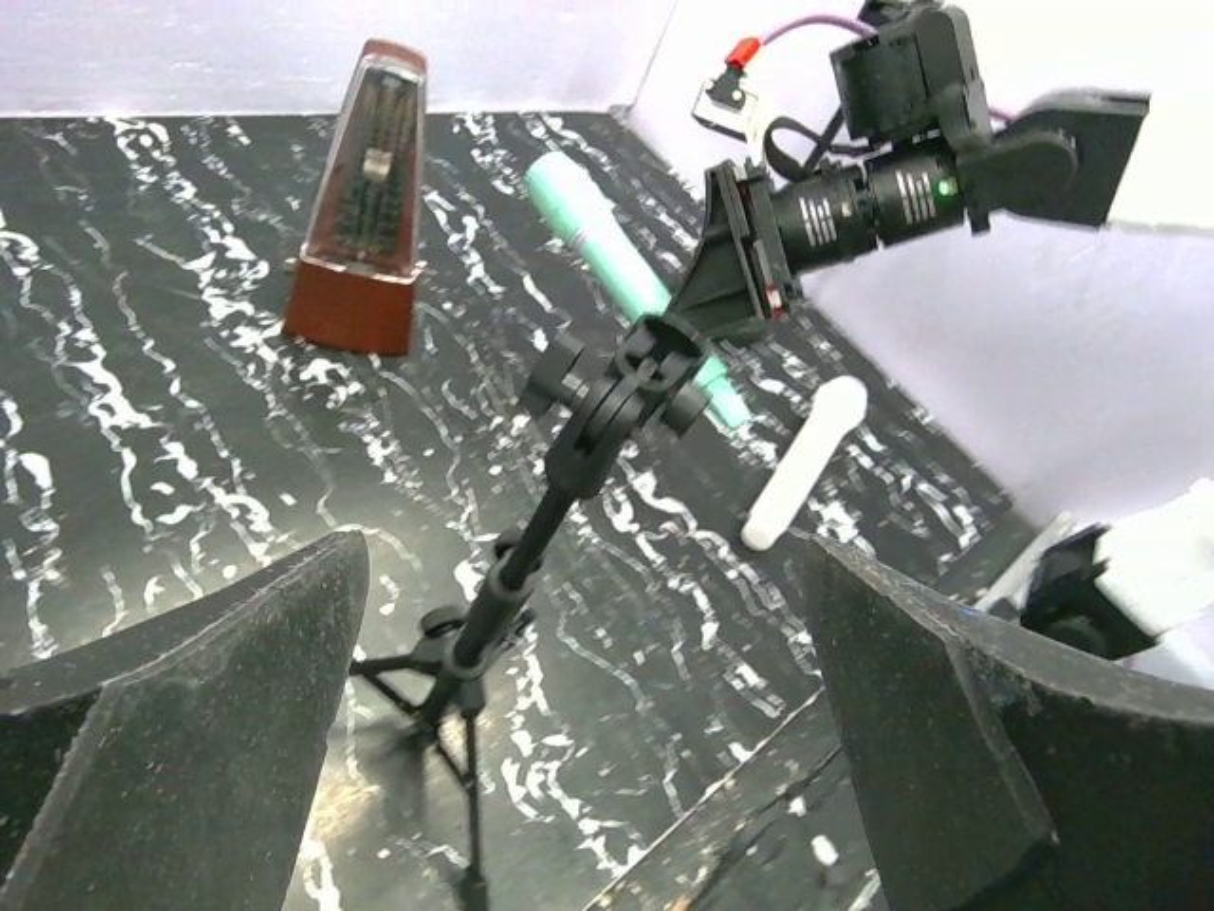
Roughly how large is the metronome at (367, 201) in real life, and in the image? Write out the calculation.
Physical size ≈ 20.8 cm
Endpoints: (344, 347), (394, 44)
Apparent size = sqrt((394 - 344)^2 + (347 - 44)^2) = 307 px
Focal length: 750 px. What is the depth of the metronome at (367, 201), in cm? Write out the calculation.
Depth = focal length * physical size / apparent size = 750 * 20.8 / 307 = 50.8 cm
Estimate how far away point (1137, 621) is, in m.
0.46
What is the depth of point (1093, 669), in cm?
8.2
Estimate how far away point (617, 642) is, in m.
0.49
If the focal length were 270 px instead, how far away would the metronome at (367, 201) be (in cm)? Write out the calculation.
Depth = focal length * physical size / apparent size = 270 * 20.8 / 307 = 18.3 cm
